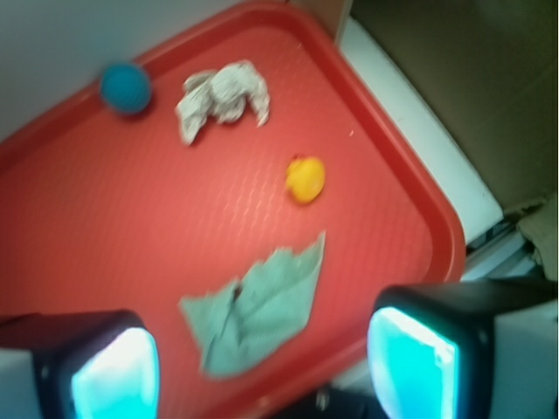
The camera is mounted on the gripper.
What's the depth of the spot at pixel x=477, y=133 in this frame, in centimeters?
About 21.7 centimeters from the camera.

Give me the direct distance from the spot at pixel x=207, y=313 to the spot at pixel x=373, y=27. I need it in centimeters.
They're about 28.4 centimeters apart.

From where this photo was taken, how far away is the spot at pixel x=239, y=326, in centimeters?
Maybe 19.6 centimeters.

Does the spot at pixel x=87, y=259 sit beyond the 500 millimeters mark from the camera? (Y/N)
N.

